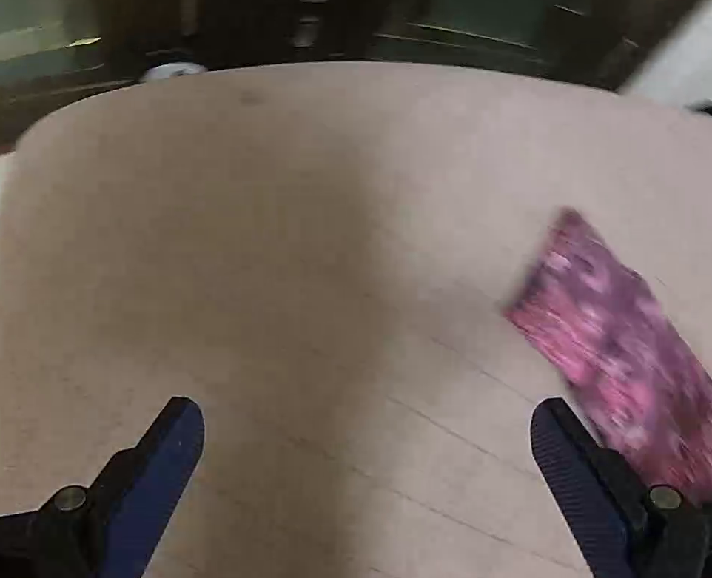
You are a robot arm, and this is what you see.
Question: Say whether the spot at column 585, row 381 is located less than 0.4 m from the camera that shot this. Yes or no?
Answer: yes

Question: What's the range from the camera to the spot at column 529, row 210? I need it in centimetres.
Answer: 26.4 cm

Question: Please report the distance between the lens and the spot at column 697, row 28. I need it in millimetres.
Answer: 603 mm

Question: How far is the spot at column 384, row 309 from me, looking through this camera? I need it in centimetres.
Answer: 21.5 cm

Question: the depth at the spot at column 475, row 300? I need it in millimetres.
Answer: 230 mm

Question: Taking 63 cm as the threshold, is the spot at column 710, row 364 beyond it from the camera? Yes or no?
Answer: no

